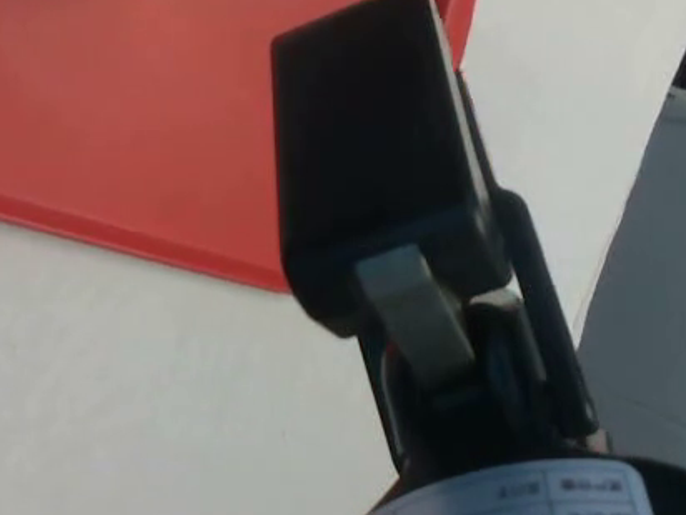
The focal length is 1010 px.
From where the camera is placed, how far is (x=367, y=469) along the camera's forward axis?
25.46 inches

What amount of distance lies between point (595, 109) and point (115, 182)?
33.3 centimetres

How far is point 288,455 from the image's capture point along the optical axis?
60.6cm

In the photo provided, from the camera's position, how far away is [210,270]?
526 millimetres

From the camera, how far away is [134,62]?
48.5cm

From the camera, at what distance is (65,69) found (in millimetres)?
468

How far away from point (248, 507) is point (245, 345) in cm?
10.6

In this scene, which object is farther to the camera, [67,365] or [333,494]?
[333,494]

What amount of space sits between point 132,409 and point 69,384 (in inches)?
1.57

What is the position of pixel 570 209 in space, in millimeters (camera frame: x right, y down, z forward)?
(153, -32, 687)

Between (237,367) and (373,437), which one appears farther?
(373,437)

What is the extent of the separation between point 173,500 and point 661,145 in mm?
1068

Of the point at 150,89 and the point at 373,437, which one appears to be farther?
the point at 373,437

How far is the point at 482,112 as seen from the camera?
0.62 meters

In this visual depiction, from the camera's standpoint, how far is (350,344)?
608mm

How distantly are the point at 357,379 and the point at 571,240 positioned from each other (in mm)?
188

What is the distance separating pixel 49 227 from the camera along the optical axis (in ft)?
1.54

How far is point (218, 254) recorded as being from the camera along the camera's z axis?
53.8 cm

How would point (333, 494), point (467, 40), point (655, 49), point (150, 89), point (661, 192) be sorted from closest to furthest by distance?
point (150, 89)
point (467, 40)
point (333, 494)
point (655, 49)
point (661, 192)

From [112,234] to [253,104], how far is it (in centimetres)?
10.0

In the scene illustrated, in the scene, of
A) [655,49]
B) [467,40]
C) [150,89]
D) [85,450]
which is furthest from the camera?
[655,49]

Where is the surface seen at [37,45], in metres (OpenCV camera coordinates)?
(-0.135, -0.093, 0.458)

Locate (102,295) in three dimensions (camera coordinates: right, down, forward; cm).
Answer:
(-12.1, 1.9, 50.8)
